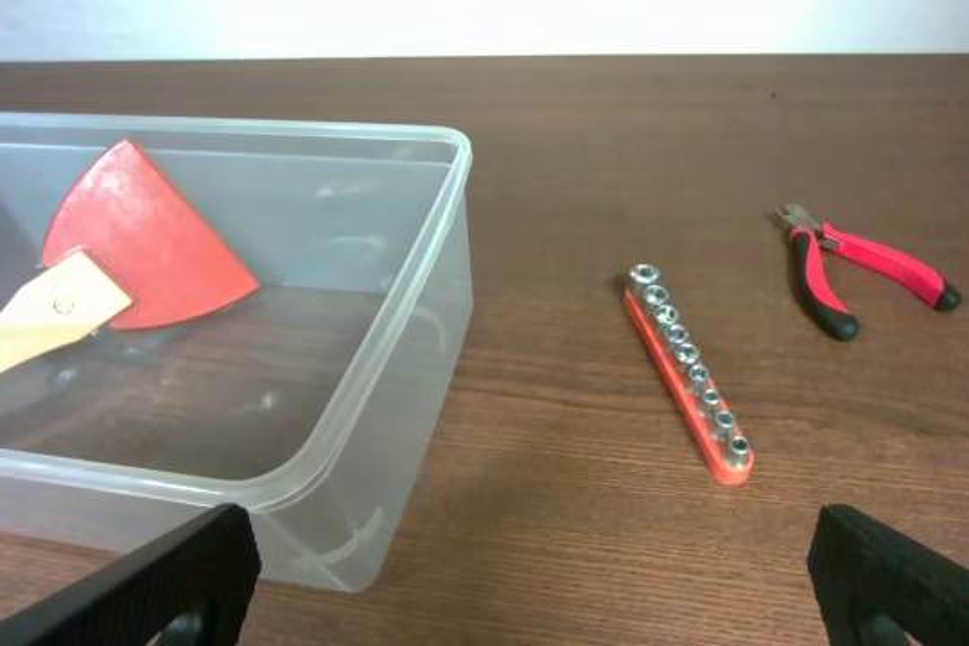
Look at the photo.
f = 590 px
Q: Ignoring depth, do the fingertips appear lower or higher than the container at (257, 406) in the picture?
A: Lower.
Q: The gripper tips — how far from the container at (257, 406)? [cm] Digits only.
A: 23.4
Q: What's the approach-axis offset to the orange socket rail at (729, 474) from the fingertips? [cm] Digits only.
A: 11.9
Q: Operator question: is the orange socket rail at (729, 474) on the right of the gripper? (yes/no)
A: Yes.
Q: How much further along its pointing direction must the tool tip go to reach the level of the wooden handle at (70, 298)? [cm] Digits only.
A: 19.4
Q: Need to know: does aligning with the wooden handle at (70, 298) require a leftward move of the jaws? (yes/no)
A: Yes.
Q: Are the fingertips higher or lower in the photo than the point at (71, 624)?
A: Higher.
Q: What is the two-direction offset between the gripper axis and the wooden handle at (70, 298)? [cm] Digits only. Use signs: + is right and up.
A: -22.9, -3.9
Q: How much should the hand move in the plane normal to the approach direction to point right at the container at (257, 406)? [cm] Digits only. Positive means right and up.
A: -13.4, -8.7
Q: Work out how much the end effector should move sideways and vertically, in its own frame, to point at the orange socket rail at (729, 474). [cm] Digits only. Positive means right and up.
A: 8.2, -8.5
